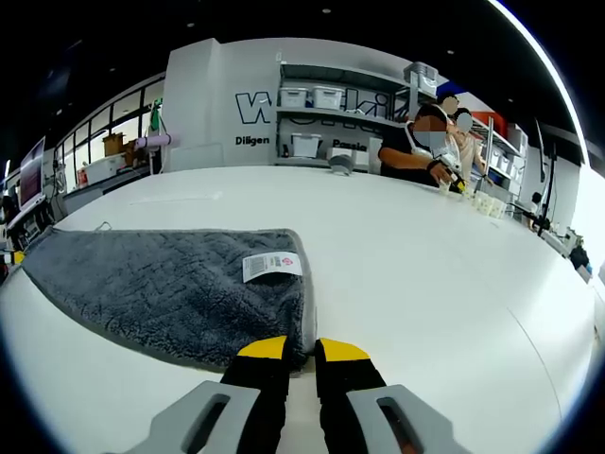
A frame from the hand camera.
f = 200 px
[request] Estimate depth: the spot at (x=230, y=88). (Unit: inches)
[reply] About 73.9 inches from the camera.
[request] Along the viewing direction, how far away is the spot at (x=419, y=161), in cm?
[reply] I'd estimate 79.1 centimeters.
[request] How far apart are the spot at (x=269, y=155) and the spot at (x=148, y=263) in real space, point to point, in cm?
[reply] My estimate is 253.0 centimeters.
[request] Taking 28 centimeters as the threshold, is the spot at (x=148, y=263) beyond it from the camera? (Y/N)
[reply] N
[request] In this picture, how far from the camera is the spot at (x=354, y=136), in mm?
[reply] I'd say 2305 millimeters.
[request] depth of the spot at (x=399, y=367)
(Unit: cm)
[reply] 10.4 centimeters or so.
